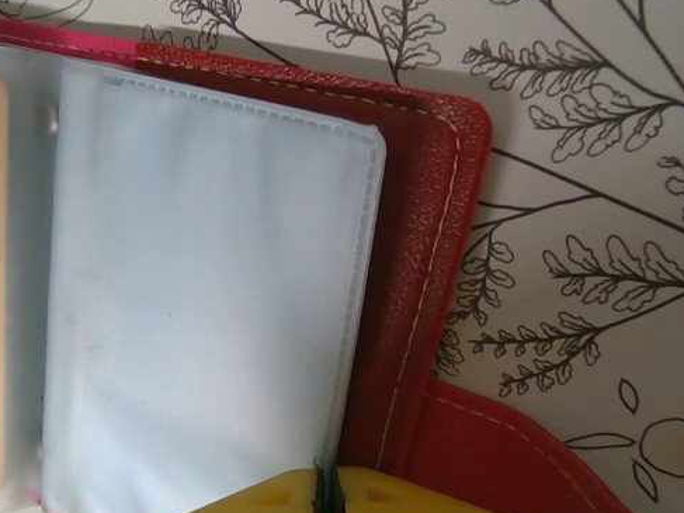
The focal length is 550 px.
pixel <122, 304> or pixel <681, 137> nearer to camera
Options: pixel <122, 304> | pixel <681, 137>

pixel <681, 137>

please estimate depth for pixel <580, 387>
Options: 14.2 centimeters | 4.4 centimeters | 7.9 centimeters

7.9 centimeters

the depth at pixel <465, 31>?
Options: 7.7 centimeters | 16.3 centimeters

7.7 centimeters

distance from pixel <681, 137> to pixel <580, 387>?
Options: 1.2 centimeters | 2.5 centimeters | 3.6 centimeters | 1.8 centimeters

3.6 centimeters

